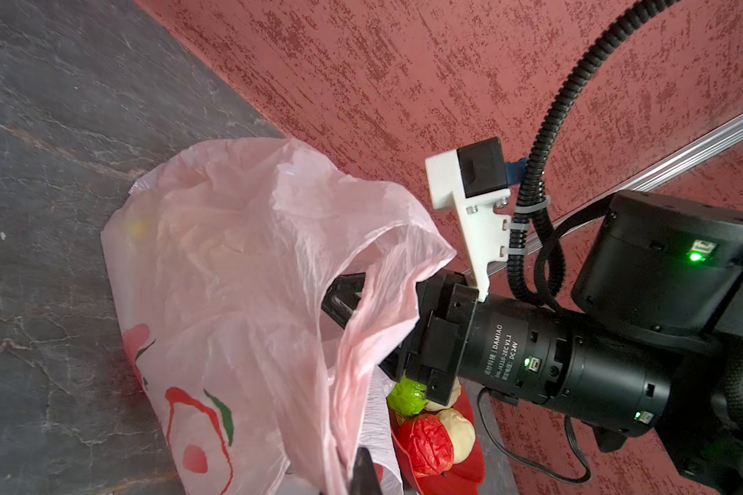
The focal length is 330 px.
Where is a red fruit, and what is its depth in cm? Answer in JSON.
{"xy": [422, 435], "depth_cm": 41.2}
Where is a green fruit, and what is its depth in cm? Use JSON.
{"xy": [406, 400], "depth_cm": 43.8}
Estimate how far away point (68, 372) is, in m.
0.218
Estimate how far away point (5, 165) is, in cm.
24.4
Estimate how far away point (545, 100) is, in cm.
61.6
